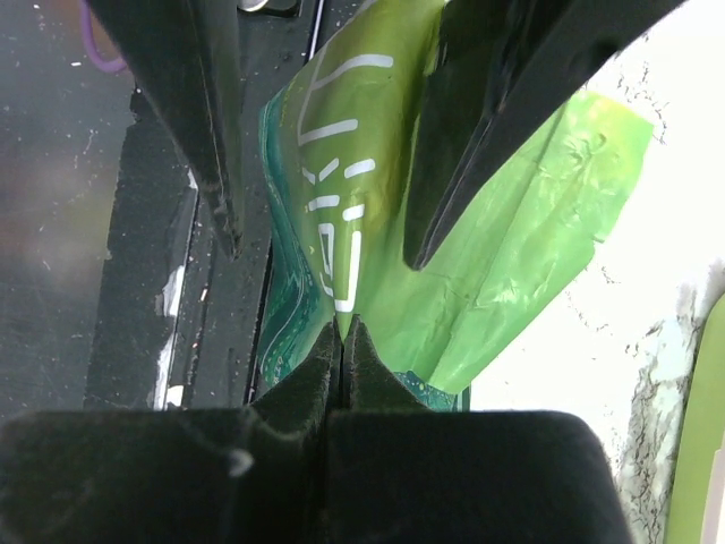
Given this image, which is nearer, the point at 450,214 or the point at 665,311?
the point at 450,214

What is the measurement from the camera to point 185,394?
0.334 m

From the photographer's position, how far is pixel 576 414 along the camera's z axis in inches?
12.48

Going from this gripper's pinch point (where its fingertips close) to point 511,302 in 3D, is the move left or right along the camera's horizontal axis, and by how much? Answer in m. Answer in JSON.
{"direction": "right", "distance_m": 0.060}

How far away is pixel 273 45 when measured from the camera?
1.059ft

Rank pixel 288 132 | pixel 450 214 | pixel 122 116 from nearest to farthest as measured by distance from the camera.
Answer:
1. pixel 450 214
2. pixel 288 132
3. pixel 122 116

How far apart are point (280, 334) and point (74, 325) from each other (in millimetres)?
228

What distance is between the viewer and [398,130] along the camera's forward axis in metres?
0.129

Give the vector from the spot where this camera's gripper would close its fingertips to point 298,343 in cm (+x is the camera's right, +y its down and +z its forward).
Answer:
(-2.1, 0.9, 3.4)

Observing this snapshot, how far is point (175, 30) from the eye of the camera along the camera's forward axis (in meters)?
0.074

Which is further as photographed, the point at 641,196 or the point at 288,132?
the point at 641,196

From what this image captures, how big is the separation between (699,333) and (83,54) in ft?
1.614

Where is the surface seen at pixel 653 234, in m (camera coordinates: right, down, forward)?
(0.203, -0.028, 0.310)

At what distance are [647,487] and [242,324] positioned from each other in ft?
1.038

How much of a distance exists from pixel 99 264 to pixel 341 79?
0.285 meters

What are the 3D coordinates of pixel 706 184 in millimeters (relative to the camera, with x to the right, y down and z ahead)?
(238, -63, 307)

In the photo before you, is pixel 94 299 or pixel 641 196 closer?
pixel 641 196

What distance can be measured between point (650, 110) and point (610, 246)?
0.324 feet

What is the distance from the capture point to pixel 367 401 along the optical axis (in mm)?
83

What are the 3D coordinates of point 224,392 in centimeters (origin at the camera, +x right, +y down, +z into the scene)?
(-10.6, 8.9, 33.4)

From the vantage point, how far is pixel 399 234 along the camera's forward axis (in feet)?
0.487

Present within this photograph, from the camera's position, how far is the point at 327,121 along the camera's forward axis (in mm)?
133

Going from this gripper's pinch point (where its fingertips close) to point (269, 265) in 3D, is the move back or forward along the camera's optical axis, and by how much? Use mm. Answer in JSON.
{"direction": "forward", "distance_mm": 185}

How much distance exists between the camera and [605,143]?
0.148m

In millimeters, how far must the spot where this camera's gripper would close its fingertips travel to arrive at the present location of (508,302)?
62

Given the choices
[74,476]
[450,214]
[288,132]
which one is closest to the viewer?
[74,476]

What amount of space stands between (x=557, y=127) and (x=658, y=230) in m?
0.218
